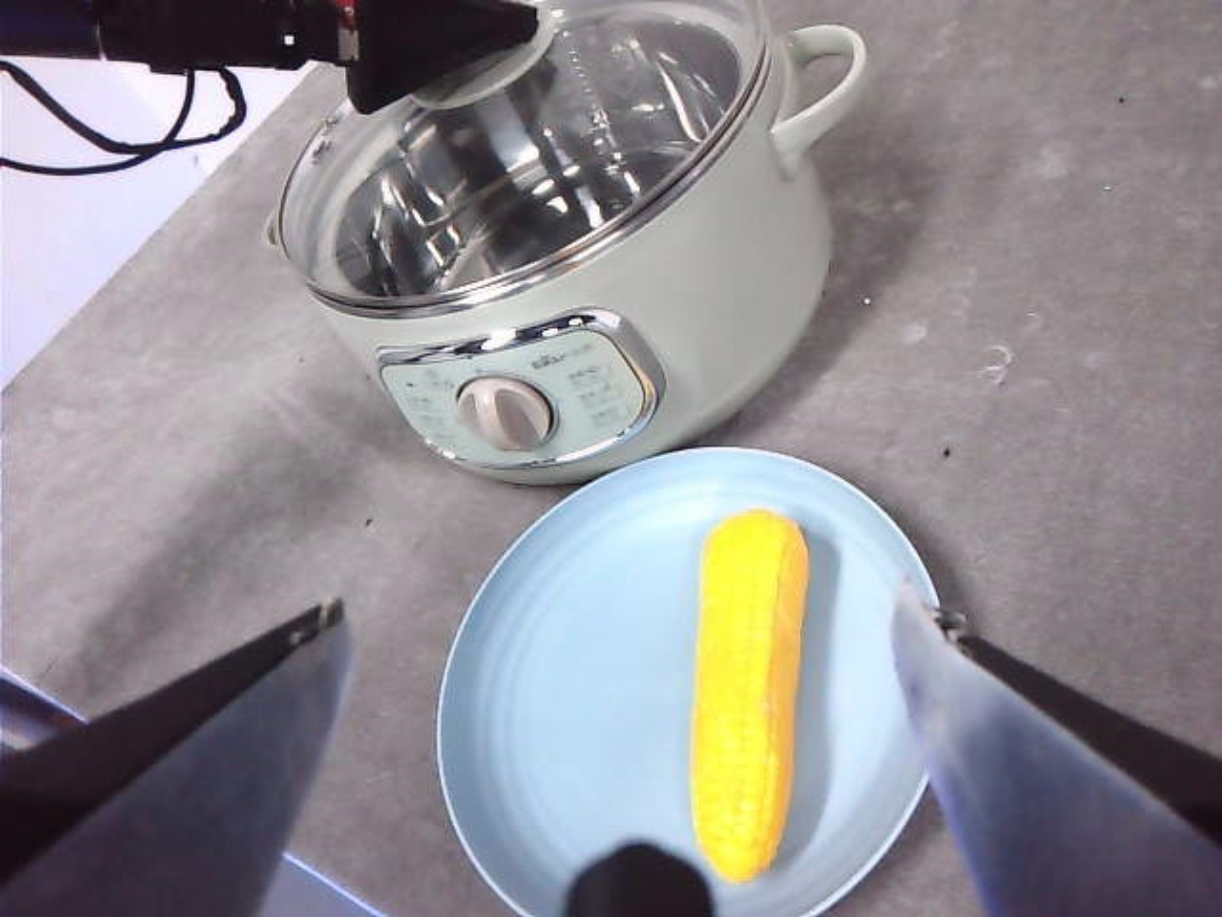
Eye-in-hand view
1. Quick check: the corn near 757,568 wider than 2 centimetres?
yep
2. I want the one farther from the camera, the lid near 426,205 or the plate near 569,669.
The lid is deeper.
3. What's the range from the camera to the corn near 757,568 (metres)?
Looks like 0.320 metres.
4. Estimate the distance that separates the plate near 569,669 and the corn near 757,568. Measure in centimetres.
Best guess: 9.8 centimetres.
